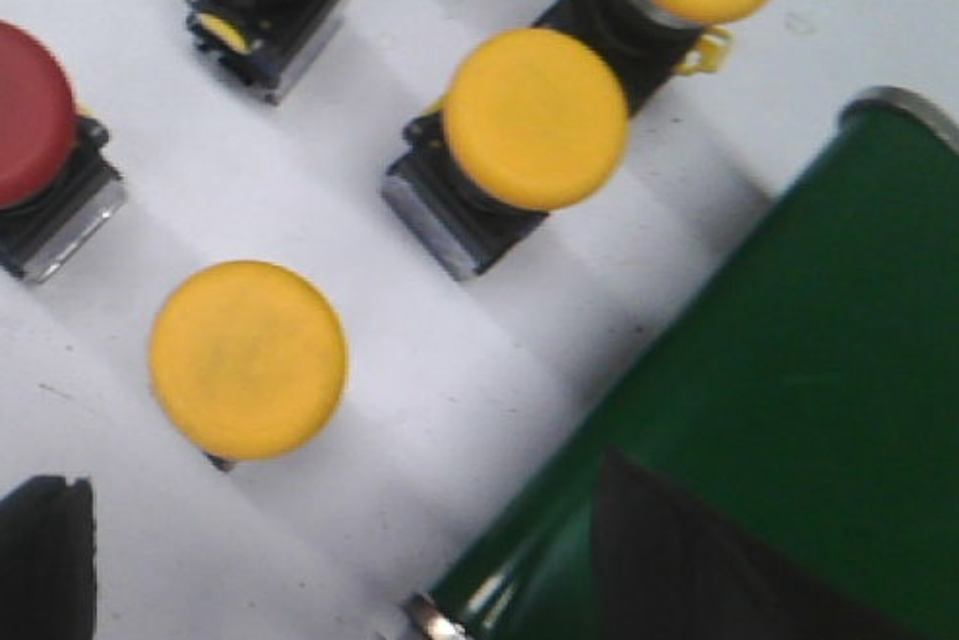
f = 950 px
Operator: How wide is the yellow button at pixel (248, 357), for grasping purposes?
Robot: roughly 0.037m
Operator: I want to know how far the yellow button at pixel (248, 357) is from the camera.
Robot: roughly 0.180m
